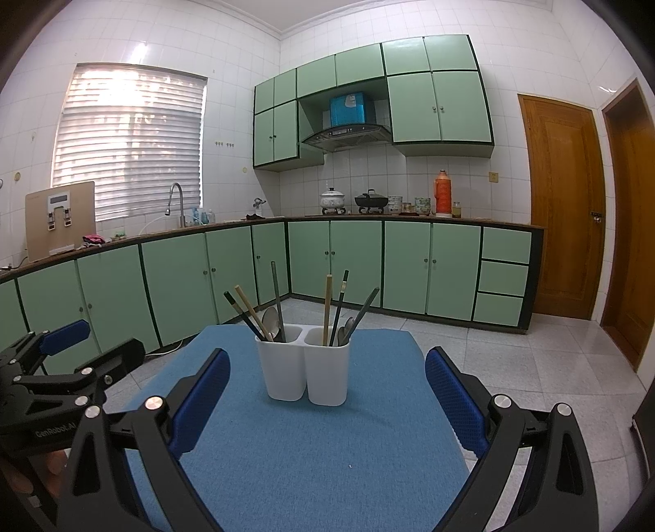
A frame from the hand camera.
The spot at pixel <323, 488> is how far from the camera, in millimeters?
232 mm
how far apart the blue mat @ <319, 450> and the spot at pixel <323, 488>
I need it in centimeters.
6.6 cm
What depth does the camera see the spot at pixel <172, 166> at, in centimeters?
170.9 cm
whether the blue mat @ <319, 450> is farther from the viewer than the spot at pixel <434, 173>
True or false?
false
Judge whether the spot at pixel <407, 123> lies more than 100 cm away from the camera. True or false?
true
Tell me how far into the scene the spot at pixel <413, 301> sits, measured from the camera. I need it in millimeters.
1847 mm
